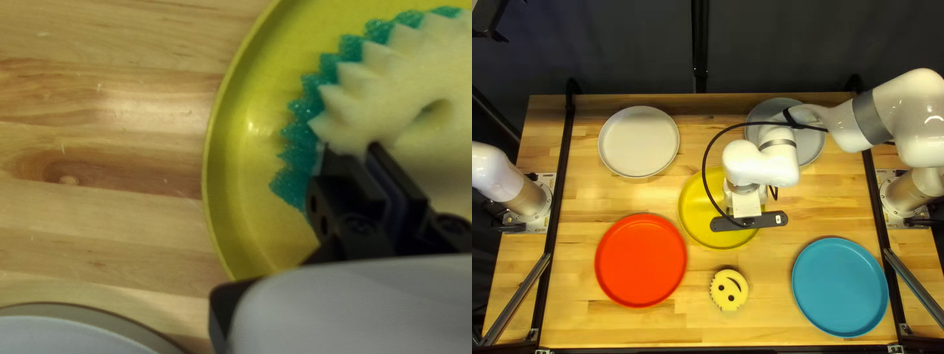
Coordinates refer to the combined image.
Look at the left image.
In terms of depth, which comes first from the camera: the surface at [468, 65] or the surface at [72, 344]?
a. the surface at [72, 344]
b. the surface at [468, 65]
b

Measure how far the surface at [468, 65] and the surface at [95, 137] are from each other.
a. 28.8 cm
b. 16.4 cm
b

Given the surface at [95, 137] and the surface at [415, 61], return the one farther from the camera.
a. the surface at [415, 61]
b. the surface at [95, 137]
b

